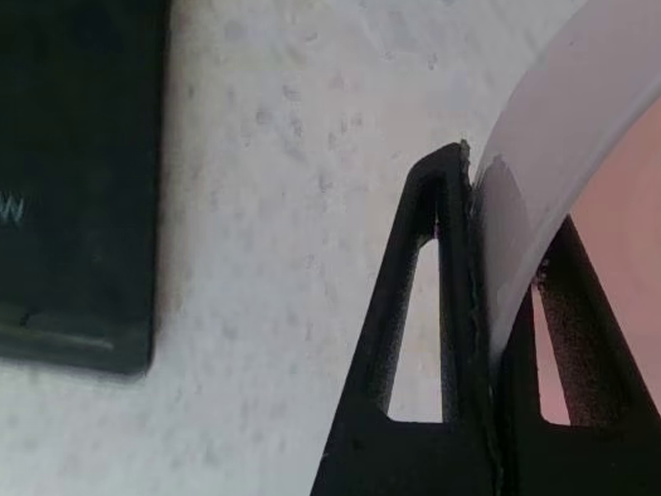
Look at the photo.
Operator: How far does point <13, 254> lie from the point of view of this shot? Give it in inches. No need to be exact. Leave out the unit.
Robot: 8
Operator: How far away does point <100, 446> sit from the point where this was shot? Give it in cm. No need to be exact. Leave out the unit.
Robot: 22
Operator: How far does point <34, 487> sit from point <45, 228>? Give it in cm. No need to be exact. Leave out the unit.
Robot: 8
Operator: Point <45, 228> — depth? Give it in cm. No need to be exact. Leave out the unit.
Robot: 19
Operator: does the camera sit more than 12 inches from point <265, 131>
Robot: no
